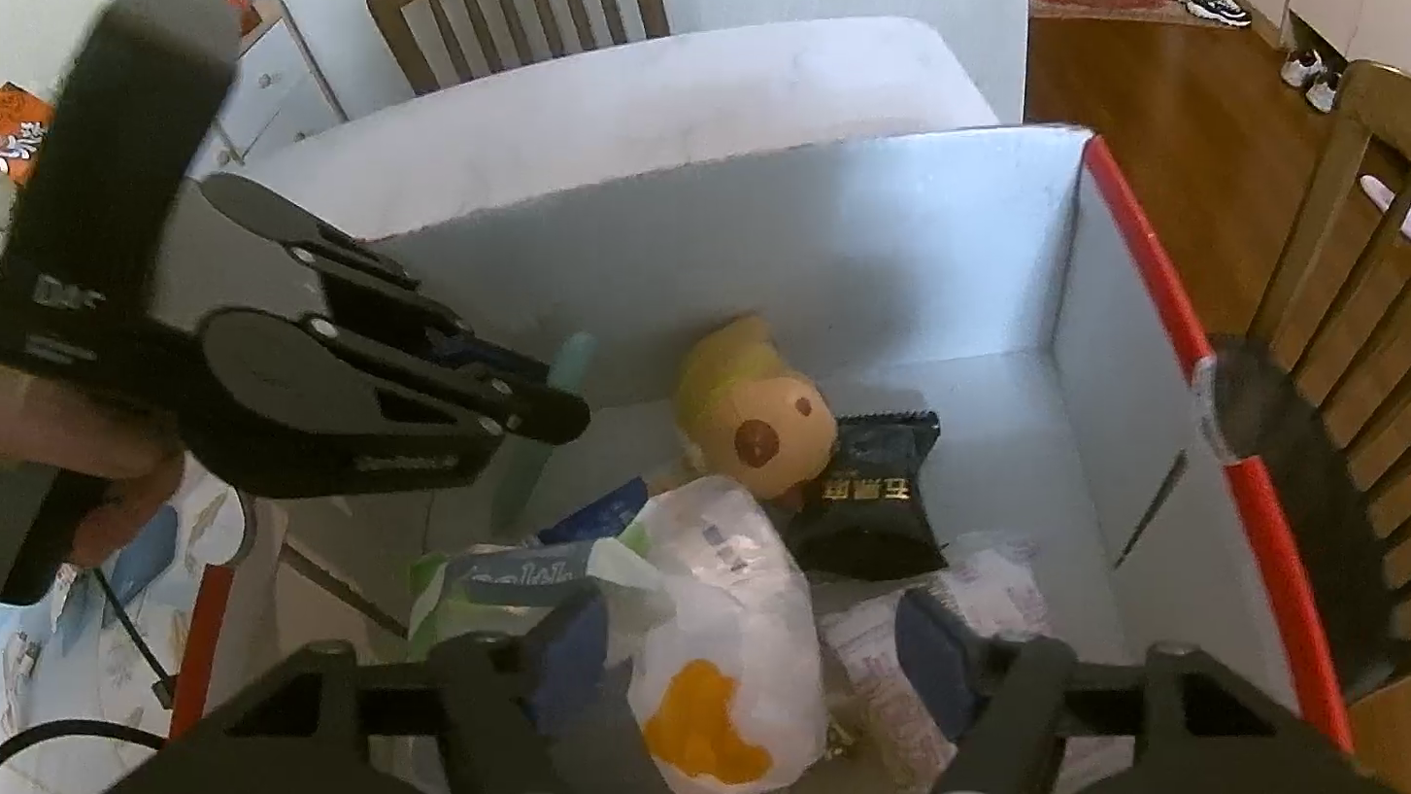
Tell me if the plush toy is up or down from the white plastic bag at column 723, row 686 in this photo. up
The plush toy is where the white plastic bag at column 723, row 686 needs to go. Does it have to move closer to the camera or farther from the camera? farther
Considering the gripper fingers open to 0.03 m, is the plush toy narrow enough to fit between them? No.
